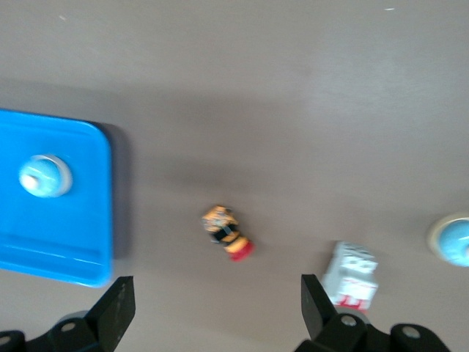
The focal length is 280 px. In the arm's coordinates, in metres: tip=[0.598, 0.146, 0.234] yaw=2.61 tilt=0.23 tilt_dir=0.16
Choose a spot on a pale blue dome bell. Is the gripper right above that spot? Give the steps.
Pale blue dome bell: pixel (454, 239)
Spot straight below the gripper: (257, 176)
Offset right in the picture ≈ 0.245 m
Offset up in the picture ≈ -0.064 m
Picture right, in the arm's axes = (cos(yaw), sin(yaw)) = (cos(2.61), sin(2.61)) = (-0.862, 0.507)
Picture up, in the arm's axes = (-sin(yaw), cos(yaw)) = (-0.507, -0.862)
Move = offset right × picture right + offset up × picture up = 0.245 × (-0.862, 0.507) + (-0.064) × (-0.507, -0.862) = (-0.179, 0.179) m
Target = tip + move = (0.598, 0.146) + (-0.179, 0.179) = (0.419, 0.325) m
Length of the move = √((-0.179)² + 0.179²) = 0.253 m
Lined up (within 0.02 m)? 0.253 ≥ 0.02, so no
